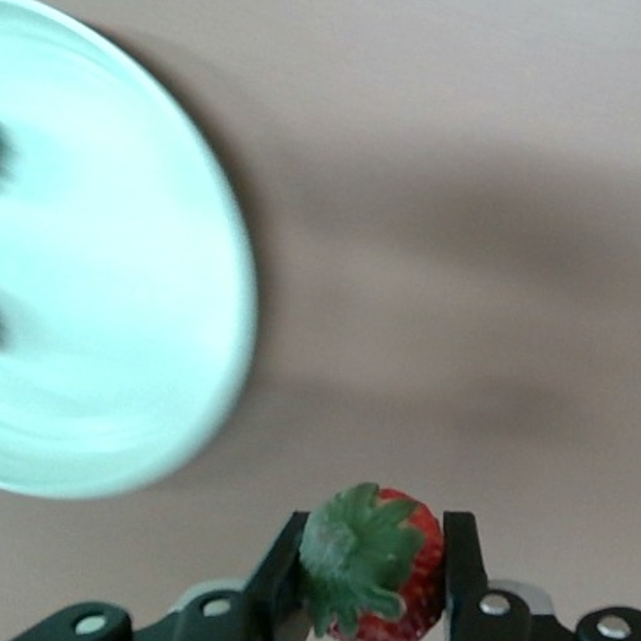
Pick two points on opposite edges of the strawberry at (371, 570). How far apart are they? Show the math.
Real span: about 2.8 cm
Opposite edges: (304, 570), (442, 570)
Span in the image = 442 - 304 = 138 px
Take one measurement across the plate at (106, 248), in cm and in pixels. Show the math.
Real span: about 18.8 cm
Opposite edges: (52, 9), (52, 497)
Span in the image = 497 - 9 = 488 px
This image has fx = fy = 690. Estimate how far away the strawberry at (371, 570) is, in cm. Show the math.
Depth = focal length * real span / span in the image = 690 * 2.8 / 138 = 14.0 cm
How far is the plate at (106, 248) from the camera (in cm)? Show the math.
Depth = focal length * real span / span in the image = 690 * 18.8 / 488 = 26.6 cm
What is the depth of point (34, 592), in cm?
33.9
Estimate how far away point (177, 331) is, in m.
0.273
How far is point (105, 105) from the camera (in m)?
0.251
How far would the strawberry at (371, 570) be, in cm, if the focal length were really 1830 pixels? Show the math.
Depth = focal length * real span / span in the image = 1830 * 2.8 / 138 = 37.1 cm
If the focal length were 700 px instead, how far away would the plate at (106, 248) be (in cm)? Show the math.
Depth = focal length * real span / span in the image = 700 * 18.8 / 488 = 27.0 cm
